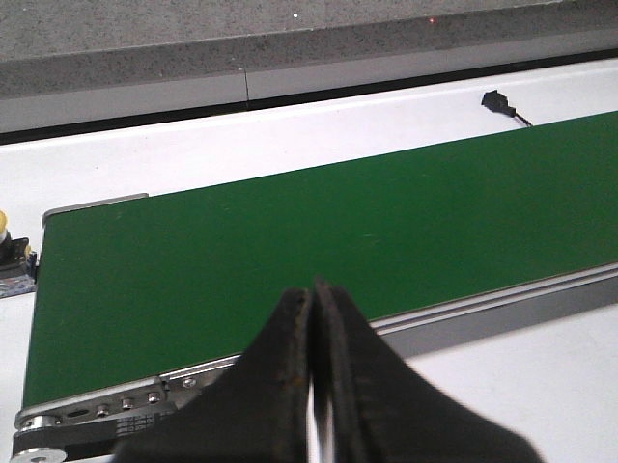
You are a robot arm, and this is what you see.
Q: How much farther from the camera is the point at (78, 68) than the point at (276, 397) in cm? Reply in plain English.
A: Approximately 40.9 centimeters.
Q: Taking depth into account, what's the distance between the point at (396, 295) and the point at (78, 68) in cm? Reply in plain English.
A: Just about 38.5 centimeters.
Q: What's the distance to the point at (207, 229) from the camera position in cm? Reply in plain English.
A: It's about 35.5 centimeters away.
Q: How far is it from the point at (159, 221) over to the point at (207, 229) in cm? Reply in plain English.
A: Roughly 3.7 centimeters in a straight line.
